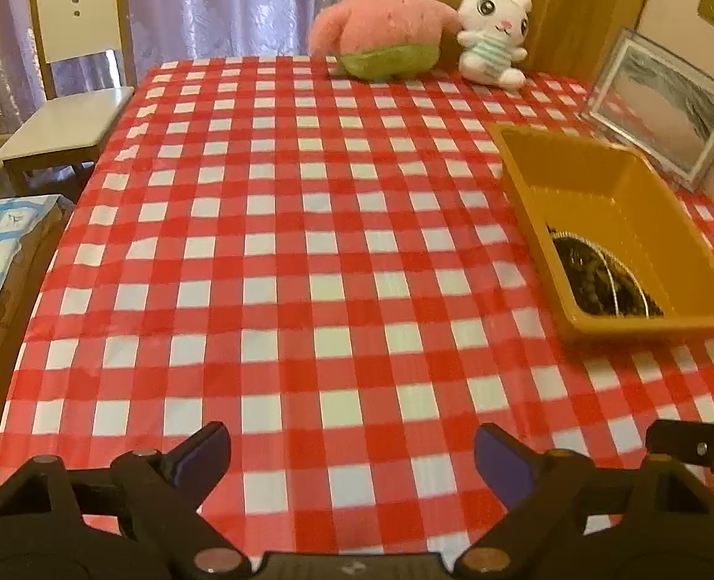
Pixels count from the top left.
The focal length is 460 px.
A straight line from the surface at (406, 311) to the surface at (88, 463) would be 26.2 centimeters long.
The real-world distance between the surface at (271, 471) and the surface at (319, 214) is approximately 24.2 centimeters.
Looking through the camera, the surface at (427, 84) is about 62.9 centimeters away.
In the depth comparison of the surface at (406, 311) and the surface at (271, 471), the closer one is the surface at (271, 471).
Measured from the camera, the surface at (88, 463) is 25.0 centimeters away.
The estimated depth of the surface at (616, 391) from the camera is 31.8 centimeters.
